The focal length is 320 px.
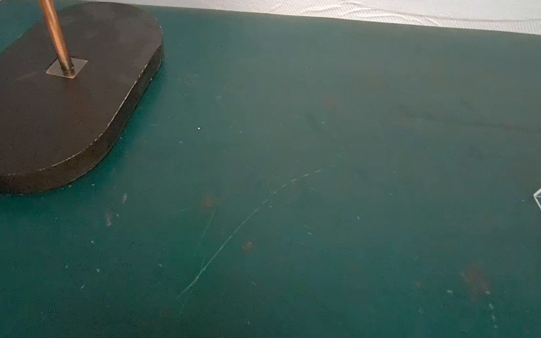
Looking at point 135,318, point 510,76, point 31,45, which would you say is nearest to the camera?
point 135,318

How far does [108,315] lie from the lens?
0.14 m

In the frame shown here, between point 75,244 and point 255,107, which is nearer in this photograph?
point 75,244

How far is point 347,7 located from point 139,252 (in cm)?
34.9

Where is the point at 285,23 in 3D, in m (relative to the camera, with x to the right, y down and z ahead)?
(0.010, -0.141, 0.360)

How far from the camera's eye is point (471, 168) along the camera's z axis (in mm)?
260

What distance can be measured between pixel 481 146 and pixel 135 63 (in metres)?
0.27

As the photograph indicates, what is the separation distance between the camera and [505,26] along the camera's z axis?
0.43m

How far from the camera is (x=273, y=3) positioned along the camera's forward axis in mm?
389

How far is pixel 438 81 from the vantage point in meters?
0.33

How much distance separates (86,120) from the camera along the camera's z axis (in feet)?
0.65

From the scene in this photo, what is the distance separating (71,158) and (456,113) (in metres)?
0.30

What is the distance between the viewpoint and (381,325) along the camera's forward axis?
171 mm

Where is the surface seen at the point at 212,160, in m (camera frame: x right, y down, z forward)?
(-0.041, -0.005, 0.220)

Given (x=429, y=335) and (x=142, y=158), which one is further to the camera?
(x=142, y=158)

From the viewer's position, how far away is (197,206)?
194 mm

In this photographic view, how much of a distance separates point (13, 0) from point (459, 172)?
0.45m

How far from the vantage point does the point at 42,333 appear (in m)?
0.13

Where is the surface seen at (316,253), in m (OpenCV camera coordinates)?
(0.024, 0.046, 0.190)

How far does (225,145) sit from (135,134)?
66 millimetres

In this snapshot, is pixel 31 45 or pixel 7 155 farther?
pixel 31 45

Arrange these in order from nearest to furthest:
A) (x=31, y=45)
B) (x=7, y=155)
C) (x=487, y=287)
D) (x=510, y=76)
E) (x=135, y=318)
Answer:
(x=135, y=318)
(x=7, y=155)
(x=487, y=287)
(x=31, y=45)
(x=510, y=76)

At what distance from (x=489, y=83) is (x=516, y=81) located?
2.9 cm
